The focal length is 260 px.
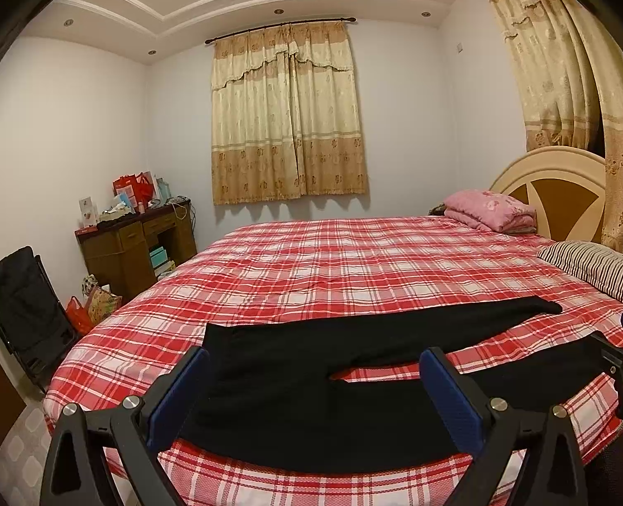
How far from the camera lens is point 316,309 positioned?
0.600m

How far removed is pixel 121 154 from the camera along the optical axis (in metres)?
2.072

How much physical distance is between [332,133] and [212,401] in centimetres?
244.4

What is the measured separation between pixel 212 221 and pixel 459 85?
2970mm

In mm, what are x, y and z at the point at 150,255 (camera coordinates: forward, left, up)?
(2040, 1471, 3)

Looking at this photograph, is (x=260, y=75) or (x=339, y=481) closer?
(x=339, y=481)

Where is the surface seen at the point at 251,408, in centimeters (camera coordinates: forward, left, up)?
(31.7, 8.8, -22.2)

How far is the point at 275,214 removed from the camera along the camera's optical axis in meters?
2.644

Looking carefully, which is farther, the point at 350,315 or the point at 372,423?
the point at 350,315

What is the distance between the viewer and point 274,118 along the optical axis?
7.525 feet

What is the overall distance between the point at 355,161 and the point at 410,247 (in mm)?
1597

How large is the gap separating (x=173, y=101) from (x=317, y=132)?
178.1 cm

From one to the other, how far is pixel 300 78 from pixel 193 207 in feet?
5.895

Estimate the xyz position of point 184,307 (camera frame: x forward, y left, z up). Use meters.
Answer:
(0.613, 0.337, -0.138)

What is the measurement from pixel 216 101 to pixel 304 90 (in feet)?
3.034

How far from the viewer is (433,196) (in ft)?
7.880

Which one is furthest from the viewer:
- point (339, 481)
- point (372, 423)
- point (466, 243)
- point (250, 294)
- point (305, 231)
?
point (305, 231)

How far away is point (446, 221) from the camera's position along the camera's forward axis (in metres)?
1.490

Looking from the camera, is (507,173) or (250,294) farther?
(507,173)

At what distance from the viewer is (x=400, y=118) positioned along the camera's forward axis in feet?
7.307

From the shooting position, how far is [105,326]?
513 millimetres

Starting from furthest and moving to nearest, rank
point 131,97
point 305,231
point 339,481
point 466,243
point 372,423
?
point 131,97, point 305,231, point 466,243, point 372,423, point 339,481

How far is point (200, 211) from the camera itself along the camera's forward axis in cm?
267.5
